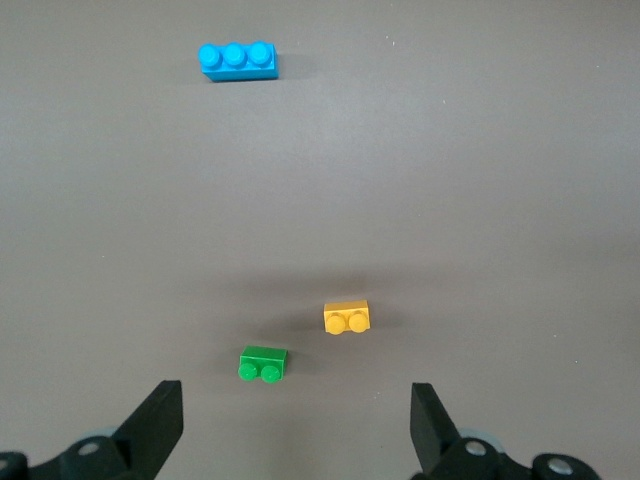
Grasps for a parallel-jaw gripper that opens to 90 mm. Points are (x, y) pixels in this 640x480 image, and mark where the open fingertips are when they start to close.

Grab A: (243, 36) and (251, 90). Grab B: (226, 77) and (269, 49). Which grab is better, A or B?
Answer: A

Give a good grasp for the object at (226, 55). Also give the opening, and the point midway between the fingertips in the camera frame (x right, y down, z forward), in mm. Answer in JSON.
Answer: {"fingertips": [[239, 41], [243, 85]], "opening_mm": 53, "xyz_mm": [-106, -235, 501]}

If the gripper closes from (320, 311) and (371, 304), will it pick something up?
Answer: Yes

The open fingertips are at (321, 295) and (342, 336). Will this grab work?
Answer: Yes

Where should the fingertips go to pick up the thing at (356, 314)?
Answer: [[344, 297], [347, 331]]

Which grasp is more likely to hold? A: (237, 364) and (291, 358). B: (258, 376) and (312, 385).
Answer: A

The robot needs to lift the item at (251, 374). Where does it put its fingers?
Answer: [[236, 357], [290, 366]]

